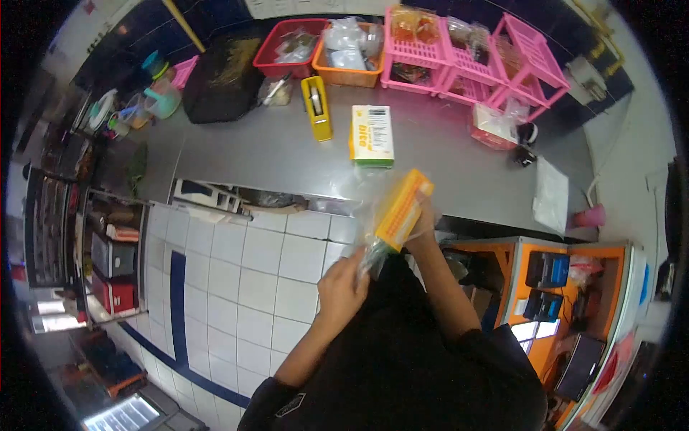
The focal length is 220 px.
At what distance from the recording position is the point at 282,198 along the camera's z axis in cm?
105.7

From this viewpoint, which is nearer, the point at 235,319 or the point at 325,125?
the point at 325,125

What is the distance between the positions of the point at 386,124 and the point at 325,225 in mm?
975

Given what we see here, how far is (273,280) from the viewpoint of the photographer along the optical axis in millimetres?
1429

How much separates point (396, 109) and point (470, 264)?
2.910ft

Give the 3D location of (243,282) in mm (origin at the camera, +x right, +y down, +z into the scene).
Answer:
(-741, 497, 1432)

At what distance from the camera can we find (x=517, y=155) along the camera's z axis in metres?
0.597

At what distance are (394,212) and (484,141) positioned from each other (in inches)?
18.04

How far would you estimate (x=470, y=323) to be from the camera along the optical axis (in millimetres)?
344

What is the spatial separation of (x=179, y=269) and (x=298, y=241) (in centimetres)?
115.7

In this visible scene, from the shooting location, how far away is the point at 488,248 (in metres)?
0.779

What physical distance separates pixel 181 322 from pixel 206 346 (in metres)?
0.312

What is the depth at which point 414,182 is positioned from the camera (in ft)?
1.450

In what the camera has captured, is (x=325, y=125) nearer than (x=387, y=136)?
No

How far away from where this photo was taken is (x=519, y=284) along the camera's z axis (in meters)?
0.555

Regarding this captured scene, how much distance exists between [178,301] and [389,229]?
2.038m

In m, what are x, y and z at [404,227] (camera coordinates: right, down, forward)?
(0.109, 0.025, 0.404)

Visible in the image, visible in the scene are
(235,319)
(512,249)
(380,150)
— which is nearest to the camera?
(380,150)

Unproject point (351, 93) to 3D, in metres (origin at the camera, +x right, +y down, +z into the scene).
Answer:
(0.024, -0.489, 0.807)

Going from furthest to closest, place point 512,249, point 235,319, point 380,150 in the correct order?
point 235,319
point 512,249
point 380,150

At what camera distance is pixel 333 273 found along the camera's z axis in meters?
0.362

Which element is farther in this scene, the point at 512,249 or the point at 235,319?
the point at 235,319

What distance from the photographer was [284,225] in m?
1.459
